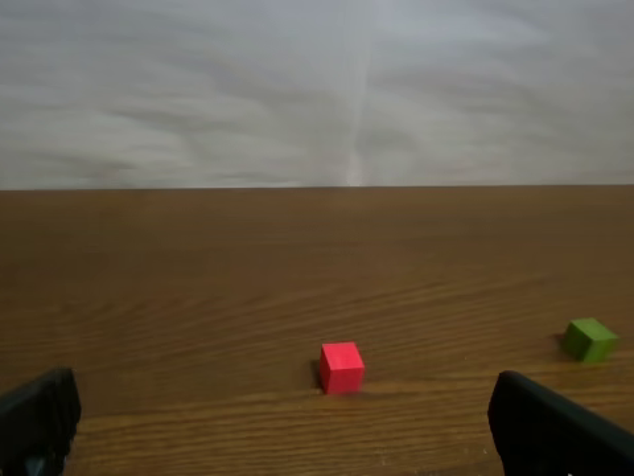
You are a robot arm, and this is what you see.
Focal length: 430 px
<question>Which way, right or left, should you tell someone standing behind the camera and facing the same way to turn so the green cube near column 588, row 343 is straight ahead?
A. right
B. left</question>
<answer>A. right</answer>
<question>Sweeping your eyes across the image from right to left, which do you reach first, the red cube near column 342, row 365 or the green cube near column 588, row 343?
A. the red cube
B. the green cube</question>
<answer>B. the green cube</answer>
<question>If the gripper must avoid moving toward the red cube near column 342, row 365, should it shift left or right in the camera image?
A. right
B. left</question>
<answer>B. left</answer>
